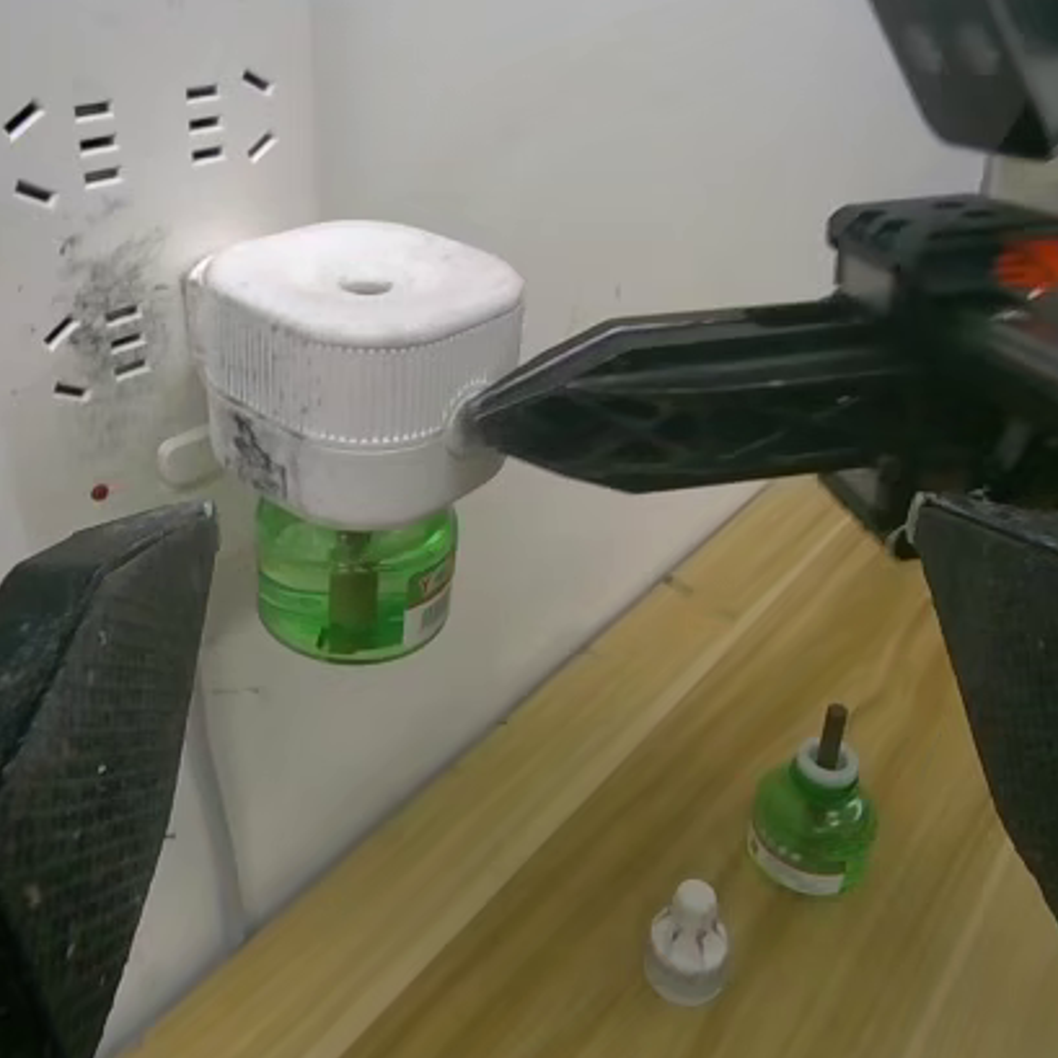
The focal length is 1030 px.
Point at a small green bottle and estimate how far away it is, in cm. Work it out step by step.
Position in the image: (810, 810)
Edges: (802, 894), (833, 705)
Size in pixels = √((833 − 802)² + (894 − 705)²) = 192 px
Actual size ≈ 7.3 cm
Depth = focal length × actual size / size in pixels = 1030 × 7.3 / 192 = 39.2 cm
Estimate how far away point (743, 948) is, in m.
0.369
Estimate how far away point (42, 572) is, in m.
0.080
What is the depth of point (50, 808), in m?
0.064
